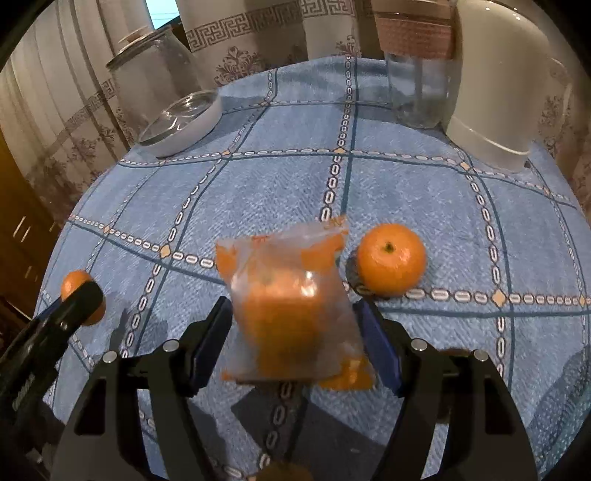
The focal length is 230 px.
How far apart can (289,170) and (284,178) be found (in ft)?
0.040

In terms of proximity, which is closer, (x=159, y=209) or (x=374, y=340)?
(x=374, y=340)

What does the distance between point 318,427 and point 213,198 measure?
0.625ft

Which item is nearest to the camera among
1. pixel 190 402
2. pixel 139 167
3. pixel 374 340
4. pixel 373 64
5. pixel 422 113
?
pixel 374 340

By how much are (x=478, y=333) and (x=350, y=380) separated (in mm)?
82

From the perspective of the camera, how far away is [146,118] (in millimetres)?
318

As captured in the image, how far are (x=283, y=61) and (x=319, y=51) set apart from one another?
0.121m

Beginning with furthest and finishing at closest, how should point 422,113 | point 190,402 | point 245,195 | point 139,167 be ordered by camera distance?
point 139,167, point 422,113, point 245,195, point 190,402

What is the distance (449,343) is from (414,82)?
0.893ft

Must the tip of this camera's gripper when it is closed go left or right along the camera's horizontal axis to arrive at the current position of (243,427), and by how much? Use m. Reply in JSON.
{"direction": "left", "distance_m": 0.028}

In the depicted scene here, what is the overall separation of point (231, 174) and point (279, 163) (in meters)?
0.049

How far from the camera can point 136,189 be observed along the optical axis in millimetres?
243

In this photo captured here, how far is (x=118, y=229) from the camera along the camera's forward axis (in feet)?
0.674

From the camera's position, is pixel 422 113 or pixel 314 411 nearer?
pixel 314 411

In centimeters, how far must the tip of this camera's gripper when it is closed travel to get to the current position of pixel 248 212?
8.3

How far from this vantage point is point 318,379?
94 millimetres

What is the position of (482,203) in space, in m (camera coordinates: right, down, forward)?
(0.152, -0.031, 0.132)

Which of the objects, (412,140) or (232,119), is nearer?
(412,140)

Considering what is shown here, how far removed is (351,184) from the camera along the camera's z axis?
170 mm

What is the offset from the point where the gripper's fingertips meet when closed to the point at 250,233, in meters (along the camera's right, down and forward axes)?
(-0.032, -0.043, 0.035)

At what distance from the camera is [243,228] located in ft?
0.550

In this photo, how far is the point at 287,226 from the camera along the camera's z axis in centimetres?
16.0

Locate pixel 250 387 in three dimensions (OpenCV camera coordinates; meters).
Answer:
(-0.023, 0.081, 0.107)

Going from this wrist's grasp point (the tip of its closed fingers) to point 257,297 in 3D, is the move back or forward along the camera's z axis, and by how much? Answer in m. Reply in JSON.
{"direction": "back", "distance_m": 0.041}

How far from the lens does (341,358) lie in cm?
9.1

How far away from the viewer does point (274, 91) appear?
1.007 feet

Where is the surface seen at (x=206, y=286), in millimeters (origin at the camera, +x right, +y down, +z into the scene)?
(-60, 31, 148)
